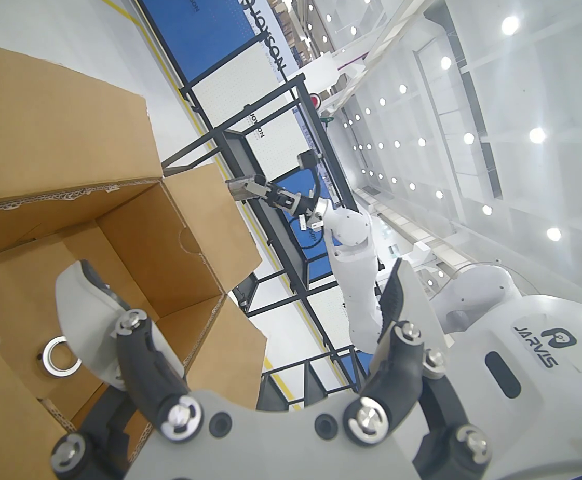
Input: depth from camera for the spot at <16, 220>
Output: 0.199 m.
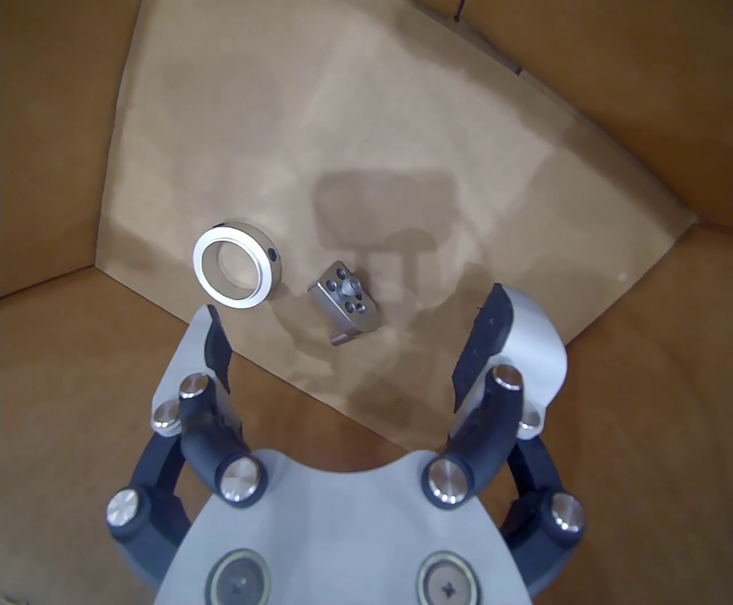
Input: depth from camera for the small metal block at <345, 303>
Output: 0.144 m.
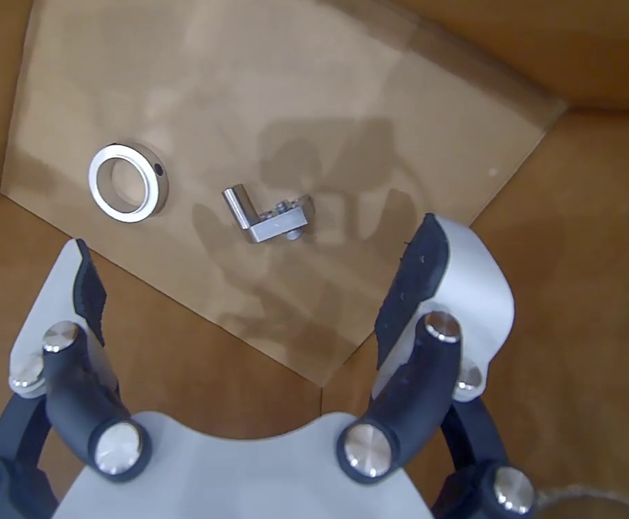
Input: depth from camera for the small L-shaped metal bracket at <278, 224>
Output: 0.171 m.
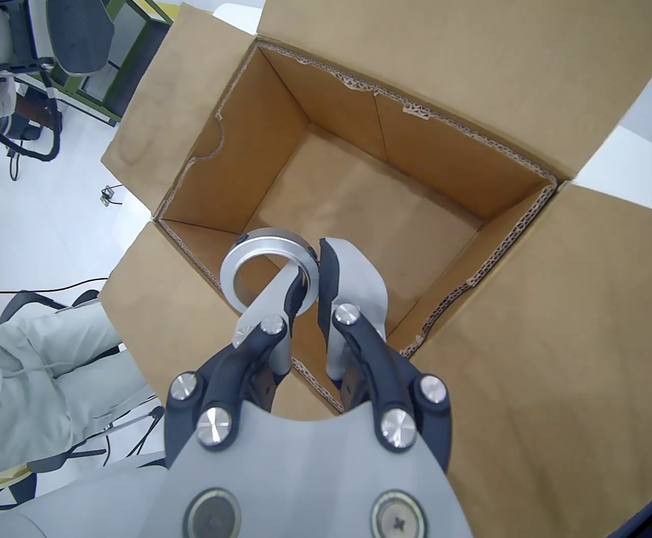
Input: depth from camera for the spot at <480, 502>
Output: 0.125 m.
